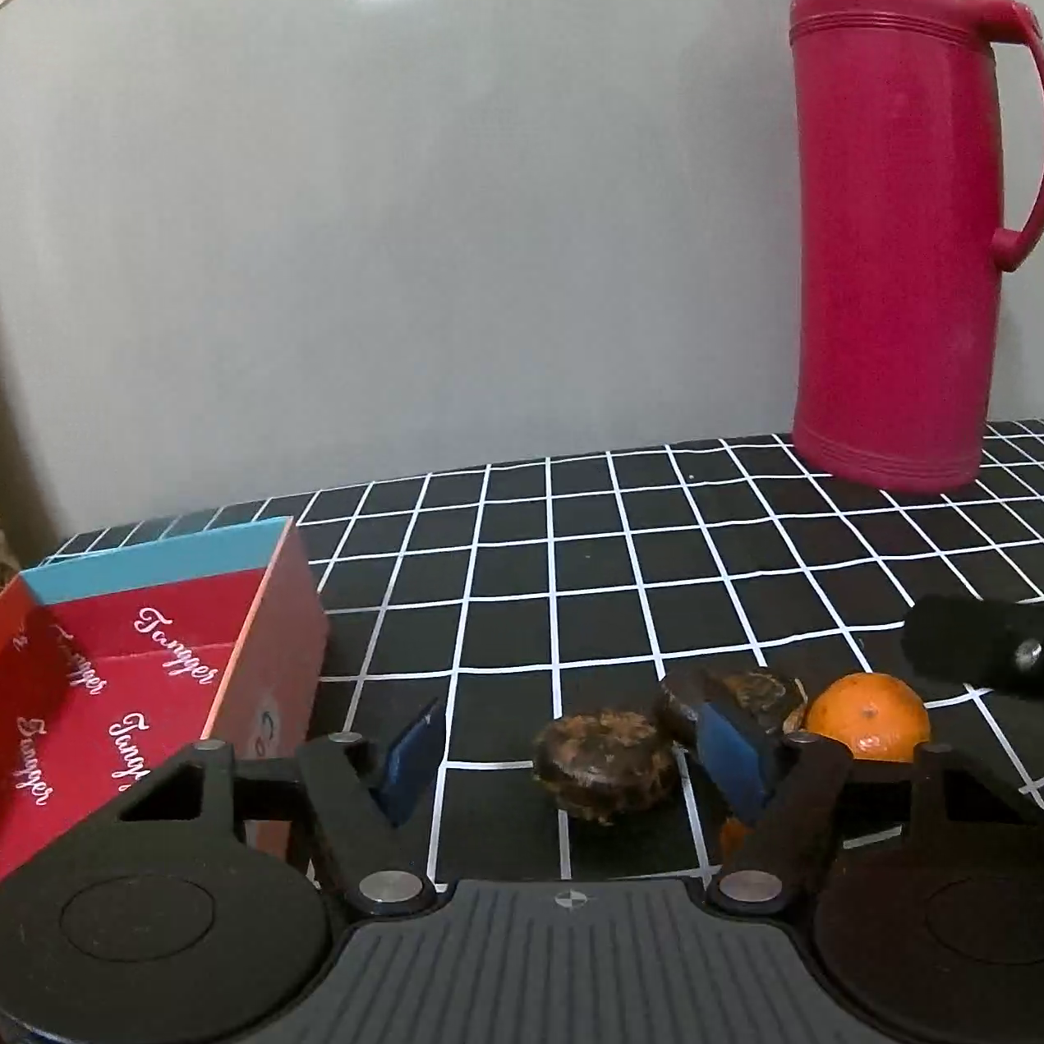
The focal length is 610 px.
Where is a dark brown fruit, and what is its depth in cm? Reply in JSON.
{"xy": [605, 763], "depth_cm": 15.7}
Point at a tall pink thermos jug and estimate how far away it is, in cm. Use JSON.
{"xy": [911, 244], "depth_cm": 25.2}
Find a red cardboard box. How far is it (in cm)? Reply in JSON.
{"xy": [108, 659], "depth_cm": 23.9}
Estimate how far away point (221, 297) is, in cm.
35.1
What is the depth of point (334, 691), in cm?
22.4
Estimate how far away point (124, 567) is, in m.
0.22
